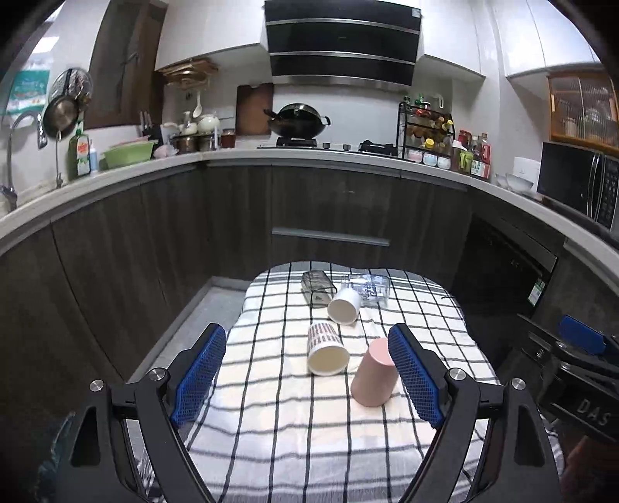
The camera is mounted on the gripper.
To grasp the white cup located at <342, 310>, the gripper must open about 6.4 cm.
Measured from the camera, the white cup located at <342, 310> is 50.9 cm away.
